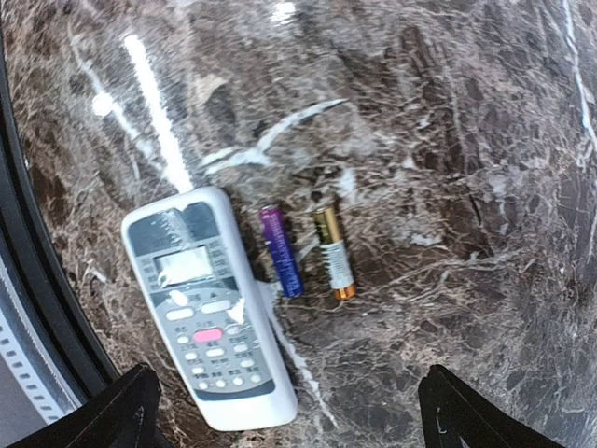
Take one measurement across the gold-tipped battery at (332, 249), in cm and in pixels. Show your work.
Real span ~ 4.3 cm
Edge pixels: (322, 208), (346, 298)
Span in pixels = sqrt((346 - 322)**2 + (298 - 208)**2) = 93 px
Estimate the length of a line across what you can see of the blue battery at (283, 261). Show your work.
Real span ~ 4.2 cm
Edge pixels: (267, 206), (294, 295)
Span in pixels = sqrt((294 - 267)**2 + (295 - 206)**2) = 93 px
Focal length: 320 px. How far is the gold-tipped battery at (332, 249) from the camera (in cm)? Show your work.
Distance = focal length * real span / span in pixels = 320 * 4.3 / 93 = 14.8 cm
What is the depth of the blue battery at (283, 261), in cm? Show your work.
Distance = focal length * real span / span in pixels = 320 * 4.2 / 93 = 14.5 cm
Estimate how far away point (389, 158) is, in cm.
13.9
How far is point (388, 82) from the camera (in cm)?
13.3
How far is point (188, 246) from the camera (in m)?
0.13
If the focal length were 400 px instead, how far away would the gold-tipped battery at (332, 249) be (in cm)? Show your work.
Distance = focal length * real span / span in pixels = 400 * 4.3 / 93 = 18.5 cm
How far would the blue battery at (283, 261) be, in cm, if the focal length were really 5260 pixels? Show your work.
Distance = focal length * real span / span in pixels = 5260 * 4.2 / 93 = 237.5 cm
